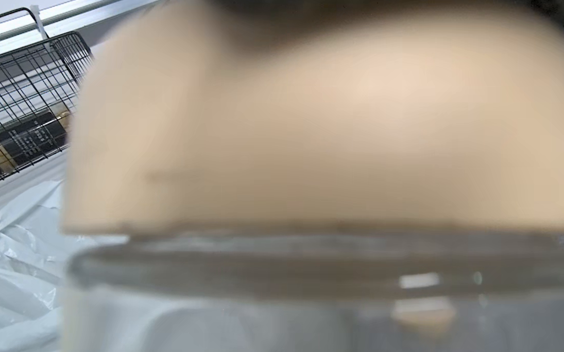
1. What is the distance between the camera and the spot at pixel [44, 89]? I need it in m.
0.513 m
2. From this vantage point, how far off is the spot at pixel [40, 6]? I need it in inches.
20.7 in
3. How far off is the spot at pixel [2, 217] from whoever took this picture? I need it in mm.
307 mm
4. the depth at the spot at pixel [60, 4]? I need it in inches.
20.1 in
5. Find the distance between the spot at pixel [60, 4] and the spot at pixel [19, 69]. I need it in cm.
9.2 cm
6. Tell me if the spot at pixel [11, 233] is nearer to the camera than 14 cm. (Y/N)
N
